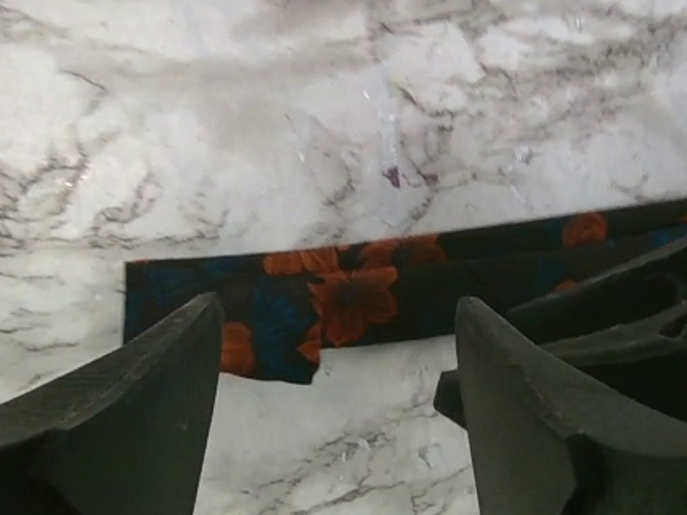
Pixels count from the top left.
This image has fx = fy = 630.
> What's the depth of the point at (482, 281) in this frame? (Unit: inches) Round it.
Approximately 10 inches
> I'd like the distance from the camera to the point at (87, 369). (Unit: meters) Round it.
Approximately 0.10 meters
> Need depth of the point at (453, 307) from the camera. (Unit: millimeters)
Approximately 257 millimeters
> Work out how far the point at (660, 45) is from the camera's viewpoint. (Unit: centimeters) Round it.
Approximately 29 centimeters
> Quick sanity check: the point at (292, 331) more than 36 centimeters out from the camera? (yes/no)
No
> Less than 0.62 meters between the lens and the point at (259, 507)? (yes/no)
Yes
